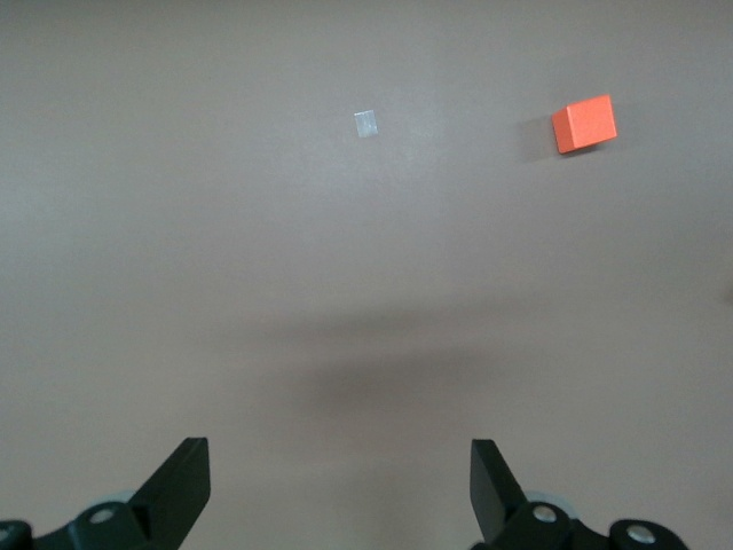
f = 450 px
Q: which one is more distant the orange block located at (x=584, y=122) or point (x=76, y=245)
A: point (x=76, y=245)
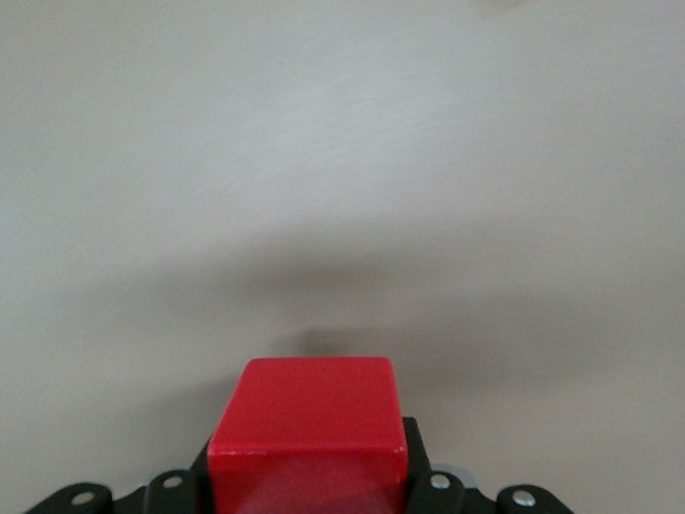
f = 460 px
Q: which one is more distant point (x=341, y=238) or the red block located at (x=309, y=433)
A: point (x=341, y=238)
